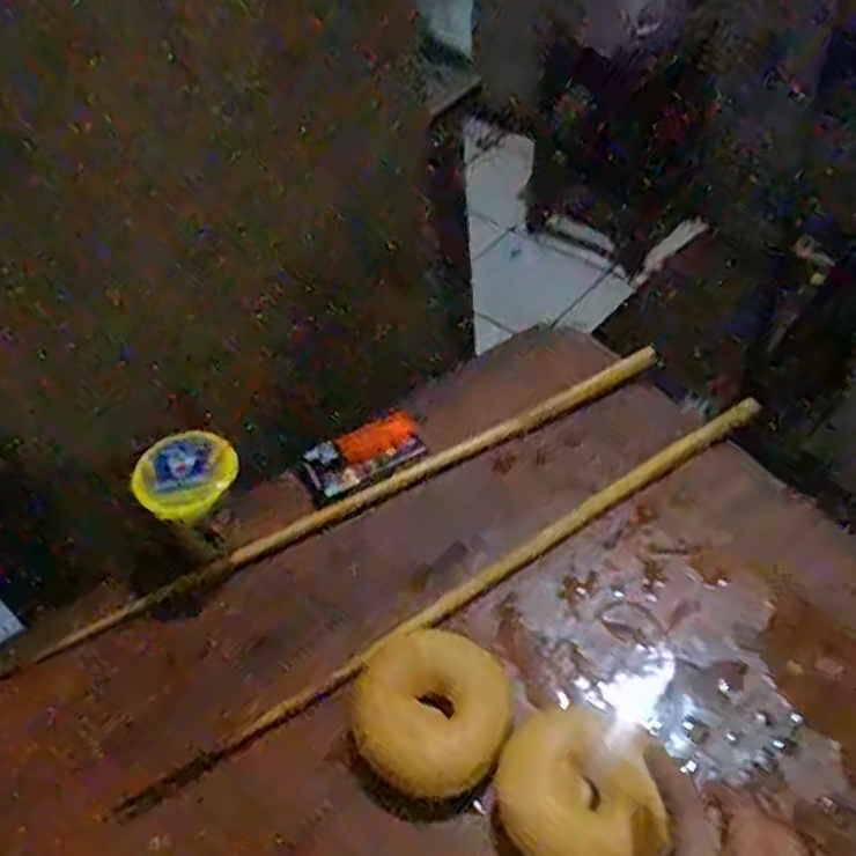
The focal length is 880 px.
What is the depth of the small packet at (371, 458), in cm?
69.5
